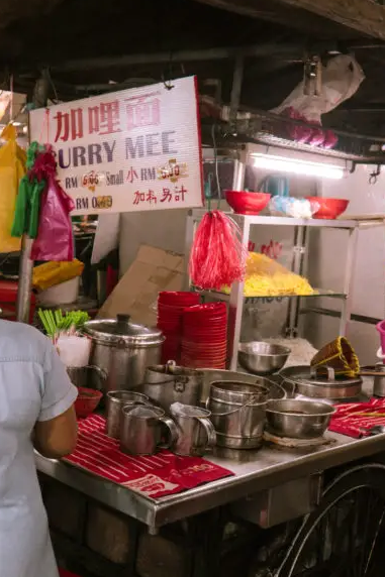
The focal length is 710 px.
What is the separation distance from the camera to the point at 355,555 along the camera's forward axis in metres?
3.75

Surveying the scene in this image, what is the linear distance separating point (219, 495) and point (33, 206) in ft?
5.90

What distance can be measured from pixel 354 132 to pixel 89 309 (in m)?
2.97

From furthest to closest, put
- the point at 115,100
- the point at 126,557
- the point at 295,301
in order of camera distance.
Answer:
the point at 295,301 > the point at 115,100 > the point at 126,557

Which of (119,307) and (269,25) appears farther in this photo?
(119,307)

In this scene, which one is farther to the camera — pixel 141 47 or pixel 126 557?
pixel 141 47

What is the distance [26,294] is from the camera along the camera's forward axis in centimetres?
386

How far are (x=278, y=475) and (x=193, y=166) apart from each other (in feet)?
4.92

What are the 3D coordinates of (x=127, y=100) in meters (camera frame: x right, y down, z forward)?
(-0.34, -0.99, 3.66)

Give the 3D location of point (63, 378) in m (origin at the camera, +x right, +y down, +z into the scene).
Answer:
(-0.39, 0.27, 2.14)

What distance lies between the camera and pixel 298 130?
524 cm

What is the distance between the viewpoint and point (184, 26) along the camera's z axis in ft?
13.1

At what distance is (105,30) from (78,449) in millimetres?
2330

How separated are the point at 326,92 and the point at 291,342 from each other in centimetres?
227

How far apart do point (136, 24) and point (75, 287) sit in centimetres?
218

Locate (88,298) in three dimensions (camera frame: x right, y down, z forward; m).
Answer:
(-0.89, 0.08, 6.11)

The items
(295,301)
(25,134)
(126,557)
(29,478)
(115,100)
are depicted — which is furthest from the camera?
(295,301)

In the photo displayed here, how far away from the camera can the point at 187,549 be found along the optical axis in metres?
2.92

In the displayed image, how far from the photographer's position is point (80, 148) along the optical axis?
3.87 meters

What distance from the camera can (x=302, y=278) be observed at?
5466mm

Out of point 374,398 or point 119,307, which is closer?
point 374,398

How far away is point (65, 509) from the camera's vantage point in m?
3.30

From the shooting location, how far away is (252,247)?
586 cm
